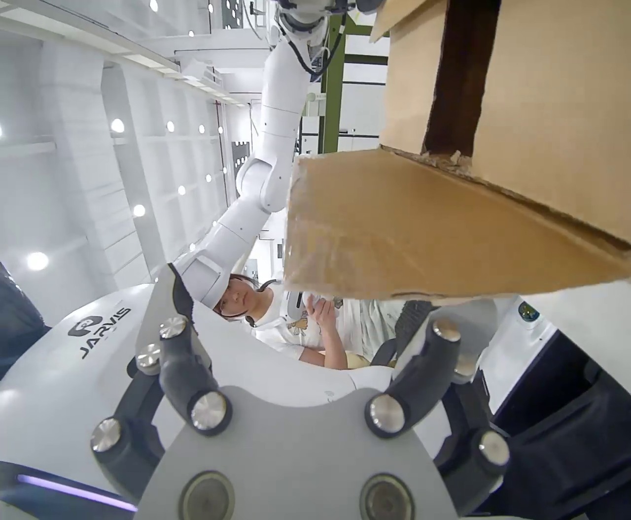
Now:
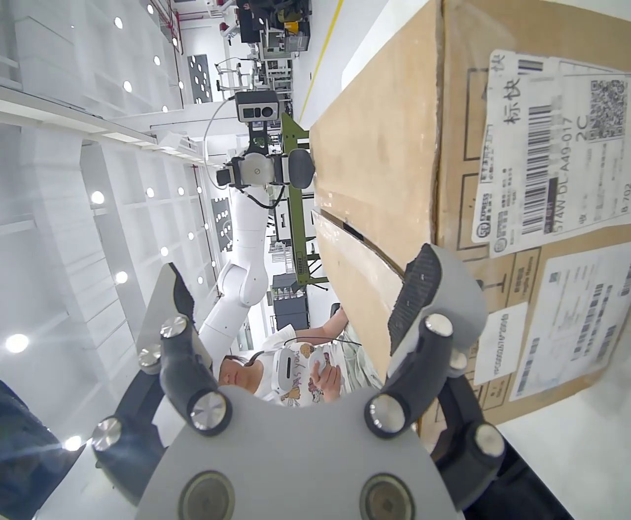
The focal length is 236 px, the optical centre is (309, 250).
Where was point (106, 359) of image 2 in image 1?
[122, 286]
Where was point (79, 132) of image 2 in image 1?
[101, 51]
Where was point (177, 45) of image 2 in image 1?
out of view
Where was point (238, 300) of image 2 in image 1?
[258, 201]
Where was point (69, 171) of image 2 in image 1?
[90, 93]
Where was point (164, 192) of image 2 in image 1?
[184, 128]
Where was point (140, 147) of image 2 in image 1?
[163, 74]
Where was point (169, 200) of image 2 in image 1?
[189, 137]
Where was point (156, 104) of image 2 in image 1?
[182, 28]
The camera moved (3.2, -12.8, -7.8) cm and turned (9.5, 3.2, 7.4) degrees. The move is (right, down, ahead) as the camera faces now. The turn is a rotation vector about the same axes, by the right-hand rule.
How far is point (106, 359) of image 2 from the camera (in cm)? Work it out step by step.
Match in image 1: (122, 286)
Lens distortion: too large to triangulate
Depth by eye ≈ 395.3 cm
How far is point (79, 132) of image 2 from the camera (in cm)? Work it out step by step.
Match in image 1: (101, 51)
Lens distortion: too large to triangulate
Depth by eye ≈ 392.1 cm
